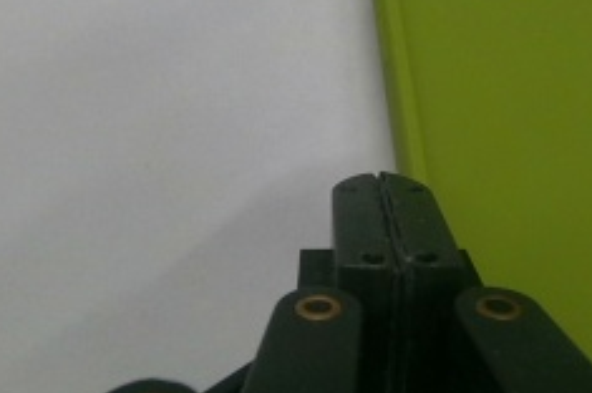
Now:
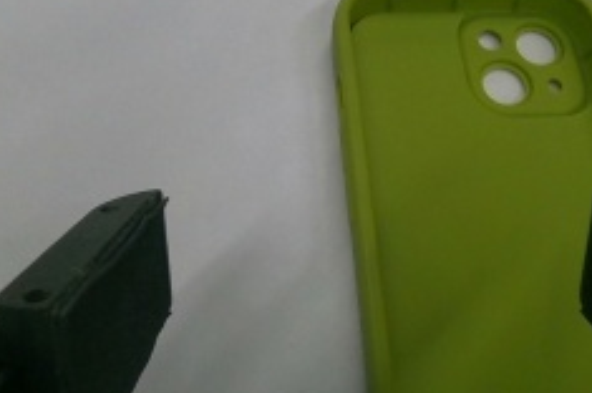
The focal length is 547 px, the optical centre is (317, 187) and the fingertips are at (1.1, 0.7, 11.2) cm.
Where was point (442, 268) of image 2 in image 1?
[478, 111]
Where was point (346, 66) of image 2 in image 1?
out of view
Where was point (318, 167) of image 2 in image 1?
[350, 23]
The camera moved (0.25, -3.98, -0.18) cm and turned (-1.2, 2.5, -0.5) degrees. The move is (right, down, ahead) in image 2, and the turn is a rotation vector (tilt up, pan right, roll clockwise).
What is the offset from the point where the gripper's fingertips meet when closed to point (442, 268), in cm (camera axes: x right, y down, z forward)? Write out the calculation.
In image 1: (478, 111)
Lens distortion: small
With the camera's turn undone = (478, 111) rotated by (1.2, -2.5, 0.5) degrees = (454, 102)
Parallax in y = 102 - 268 = -166 px
Pixels from centre = 102 - 187 = -85 px
Depth = (focal length × move down - pixels from centre × move ahead) / parallax = (547 × (-3.98) - (-85) × (-0.18)) / (-166) = (-2177.06 - 15.3) / (-166) = -2192.36 / (-166) = 13.2 cm
Right of the camera = (x - centre x) × depth / focal length = (442 - 317) × 13.2 / 547 = 3.0 cm
Down from the camera = (y - centre y) × depth / focal length = (268 - 187) × 13.2 / 547 = 2.0 cm
Offset = (right, down, depth) - fingertips = (3.0, 2.0, 13.2) - (1.1, 0.7, 11.2) = (1.9, 1.3, 2.0) cm
Between the fingers? no
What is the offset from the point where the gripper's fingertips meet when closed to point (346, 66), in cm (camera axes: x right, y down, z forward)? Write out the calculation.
In image 1: out of view, so can't triangulate
Estimated depth ≈ 14.3 cm
Right of the camera = (x - centre x) × depth / focal length = (346 - 317) × 14.3 / 547 = 0.8 cm
Down from the camera = (y - centre y) × depth / focal length = (66 - 187) × 14.3 / 547 = -3.2 cm
Offset = (right, down, depth) - fingertips = (0.8, -3.2, 14.3) - (1.1, 0.7, 11.2) = (-0.3, -3.9, 3.1) cm
Between the fingers? no
